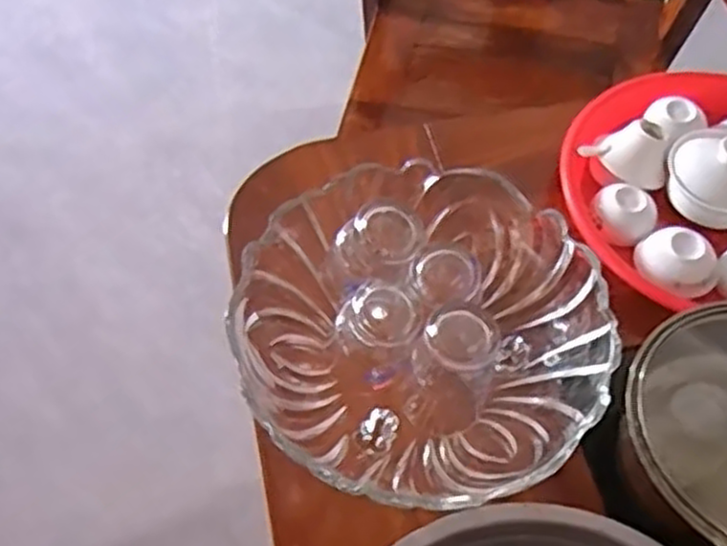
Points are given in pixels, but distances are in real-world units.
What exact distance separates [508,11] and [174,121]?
2.418ft

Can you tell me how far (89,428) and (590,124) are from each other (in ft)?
3.235

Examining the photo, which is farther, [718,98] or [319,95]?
[319,95]

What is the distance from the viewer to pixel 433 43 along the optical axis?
1.227 metres

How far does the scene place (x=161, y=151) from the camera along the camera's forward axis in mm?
1580

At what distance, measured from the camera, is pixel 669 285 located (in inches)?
22.84

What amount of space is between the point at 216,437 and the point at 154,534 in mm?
175

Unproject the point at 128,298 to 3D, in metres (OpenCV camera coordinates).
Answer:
(-0.431, 0.047, 1.411)

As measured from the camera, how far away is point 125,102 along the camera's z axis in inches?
65.22

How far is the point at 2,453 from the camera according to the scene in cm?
125.6

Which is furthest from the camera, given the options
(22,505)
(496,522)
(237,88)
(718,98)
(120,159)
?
(237,88)

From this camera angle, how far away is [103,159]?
1.558 m

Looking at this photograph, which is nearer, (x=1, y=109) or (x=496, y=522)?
(x=496, y=522)

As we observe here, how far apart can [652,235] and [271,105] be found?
1.232 m

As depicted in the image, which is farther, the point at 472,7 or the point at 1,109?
the point at 1,109

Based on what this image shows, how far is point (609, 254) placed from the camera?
0.613 metres

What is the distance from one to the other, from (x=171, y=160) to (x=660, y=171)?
3.723 ft

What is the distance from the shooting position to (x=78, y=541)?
1.171 meters

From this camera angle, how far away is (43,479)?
1234mm

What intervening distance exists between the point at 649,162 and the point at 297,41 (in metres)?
1.328

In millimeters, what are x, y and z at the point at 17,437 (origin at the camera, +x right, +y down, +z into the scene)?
(-573, 272, 1273)

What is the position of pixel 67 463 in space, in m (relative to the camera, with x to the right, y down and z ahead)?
(-0.483, 0.309, 1.252)

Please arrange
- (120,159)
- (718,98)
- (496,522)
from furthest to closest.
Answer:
(120,159), (718,98), (496,522)
